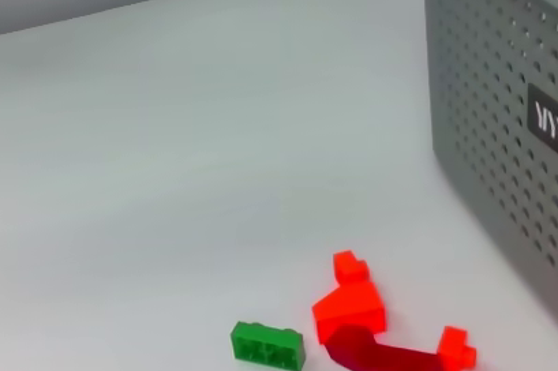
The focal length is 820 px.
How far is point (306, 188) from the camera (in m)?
0.48
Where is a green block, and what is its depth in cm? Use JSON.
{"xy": [257, 344], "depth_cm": 37.1}
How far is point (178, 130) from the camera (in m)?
0.56
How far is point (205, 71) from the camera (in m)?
0.62
